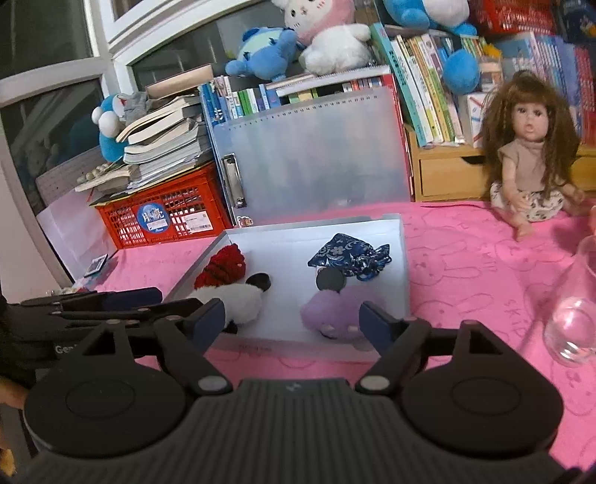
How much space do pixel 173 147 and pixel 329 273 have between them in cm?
38.0

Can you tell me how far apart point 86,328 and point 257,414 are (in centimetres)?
11.6

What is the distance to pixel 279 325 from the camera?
0.303 metres

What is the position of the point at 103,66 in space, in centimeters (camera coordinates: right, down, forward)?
(-60.0, -53.7, 58.9)

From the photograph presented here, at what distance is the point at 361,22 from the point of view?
45.1 centimetres

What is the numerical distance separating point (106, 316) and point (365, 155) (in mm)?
429

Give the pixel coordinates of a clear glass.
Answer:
[574,317]

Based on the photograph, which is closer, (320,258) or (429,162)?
(320,258)

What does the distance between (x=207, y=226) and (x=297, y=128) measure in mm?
275

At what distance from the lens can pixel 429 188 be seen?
0.453 metres

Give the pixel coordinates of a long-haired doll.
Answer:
[529, 156]

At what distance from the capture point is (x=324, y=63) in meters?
0.432

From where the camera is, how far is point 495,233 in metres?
0.330

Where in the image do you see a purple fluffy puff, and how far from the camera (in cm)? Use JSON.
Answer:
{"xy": [332, 309], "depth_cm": 24.7}

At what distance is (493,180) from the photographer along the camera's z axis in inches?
15.38

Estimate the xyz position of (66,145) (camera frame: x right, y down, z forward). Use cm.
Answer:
(-62.5, -25.1, 53.3)

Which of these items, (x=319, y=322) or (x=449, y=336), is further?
(x=319, y=322)

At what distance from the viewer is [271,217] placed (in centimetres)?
51.5

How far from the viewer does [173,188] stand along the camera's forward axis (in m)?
0.533

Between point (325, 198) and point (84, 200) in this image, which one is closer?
point (325, 198)
